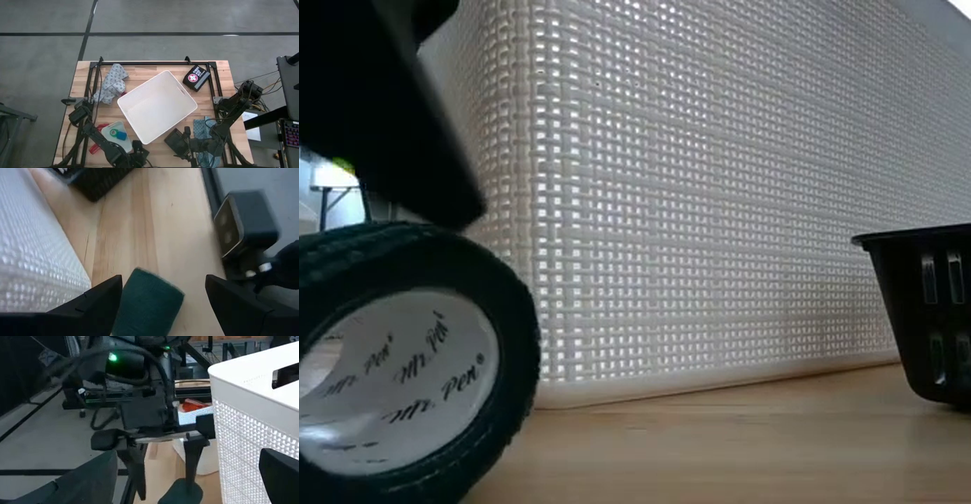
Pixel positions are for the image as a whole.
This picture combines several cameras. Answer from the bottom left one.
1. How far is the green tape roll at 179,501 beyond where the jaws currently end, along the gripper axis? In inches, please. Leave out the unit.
6.4
